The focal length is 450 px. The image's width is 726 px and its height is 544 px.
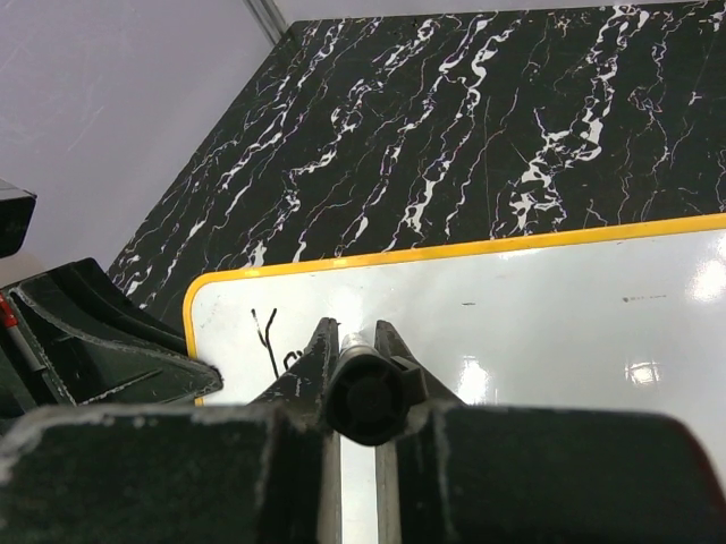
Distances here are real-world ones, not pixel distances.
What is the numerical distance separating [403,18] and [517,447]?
69.7 centimetres

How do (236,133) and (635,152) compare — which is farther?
(236,133)

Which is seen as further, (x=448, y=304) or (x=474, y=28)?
(x=474, y=28)

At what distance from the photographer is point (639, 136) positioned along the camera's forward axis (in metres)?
0.39

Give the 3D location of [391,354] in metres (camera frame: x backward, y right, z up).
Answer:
(-0.112, 0.006, -0.020)

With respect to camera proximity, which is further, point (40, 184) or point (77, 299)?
point (40, 184)

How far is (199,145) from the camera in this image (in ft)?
2.19

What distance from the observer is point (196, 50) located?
0.66 meters

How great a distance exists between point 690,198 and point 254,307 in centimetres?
34.3

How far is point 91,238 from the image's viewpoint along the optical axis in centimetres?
60.3

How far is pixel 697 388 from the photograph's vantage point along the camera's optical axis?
16.9 cm

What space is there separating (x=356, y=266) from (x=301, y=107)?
1.515 feet

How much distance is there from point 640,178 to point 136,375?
409 mm

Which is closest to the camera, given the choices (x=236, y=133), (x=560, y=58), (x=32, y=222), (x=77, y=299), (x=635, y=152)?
(x=77, y=299)

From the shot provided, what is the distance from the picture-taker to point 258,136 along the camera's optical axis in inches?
24.29

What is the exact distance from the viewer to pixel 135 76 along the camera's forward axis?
0.60 m

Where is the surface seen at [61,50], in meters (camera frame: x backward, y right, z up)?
(-0.527, -0.367, 0.272)

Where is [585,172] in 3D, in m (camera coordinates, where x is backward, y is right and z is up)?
(-0.395, 0.195, 0.093)

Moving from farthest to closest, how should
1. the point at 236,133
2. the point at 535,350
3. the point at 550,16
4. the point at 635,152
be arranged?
the point at 236,133
the point at 550,16
the point at 635,152
the point at 535,350

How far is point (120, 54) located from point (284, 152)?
0.25 m

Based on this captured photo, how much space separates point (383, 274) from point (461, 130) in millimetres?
318

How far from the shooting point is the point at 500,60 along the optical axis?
504 millimetres

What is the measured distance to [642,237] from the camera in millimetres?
169
